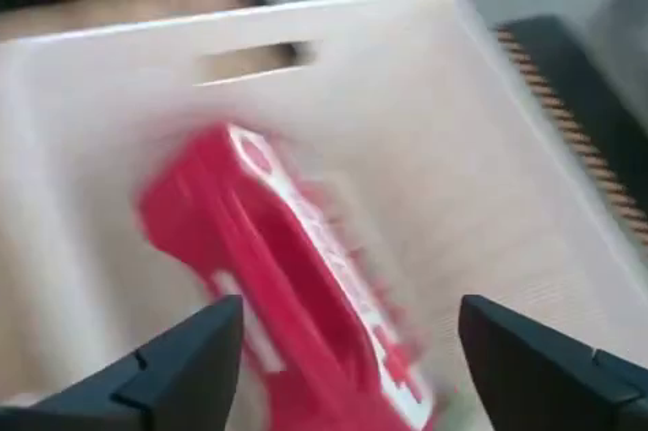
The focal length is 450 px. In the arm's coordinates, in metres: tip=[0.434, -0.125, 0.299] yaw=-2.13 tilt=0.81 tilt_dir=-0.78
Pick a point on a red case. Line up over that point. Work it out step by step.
Red case: at (295, 340)
Going straight down, the gripper lands at: (254, 408)
Gap right in the picture ~ 0.007 m
Gap up in the picture ~ 0.026 m
Picture right, in the arm's axes = (cos(yaw), sin(yaw)) = (cos(-2.13), sin(-2.13)) = (-0.531, -0.848)
Picture up, in the arm's axes = (-sin(yaw), cos(yaw)) = (0.848, -0.531)
Move = gap right * picture right + gap up * picture up = 0.007 * (-0.531, -0.848) + 0.026 * (0.848, -0.531) = (0.018, -0.020) m
Goal = tip + move = (0.434, -0.125) + (0.018, -0.020) = (0.452, -0.145) m
Distance to move = sqrt(0.018**2 + (-0.020)**2) = 0.027 m
Lined up before the move (within 0.02 m)? 0.027 >= 0.02, so no
